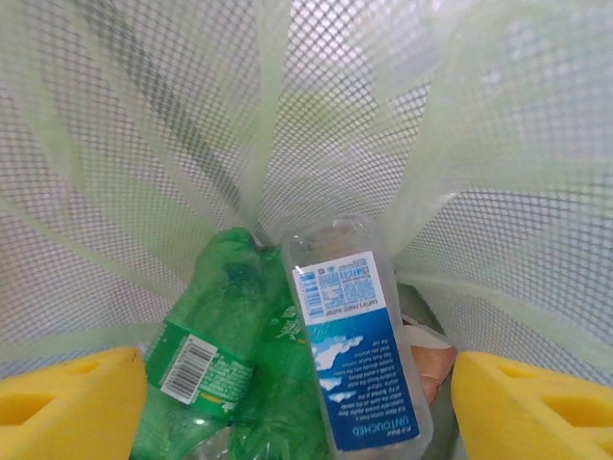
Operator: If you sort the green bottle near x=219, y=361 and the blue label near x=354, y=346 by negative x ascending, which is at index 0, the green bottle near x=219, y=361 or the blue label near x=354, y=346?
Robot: The blue label.
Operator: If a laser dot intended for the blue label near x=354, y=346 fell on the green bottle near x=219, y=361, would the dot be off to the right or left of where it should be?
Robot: Left.
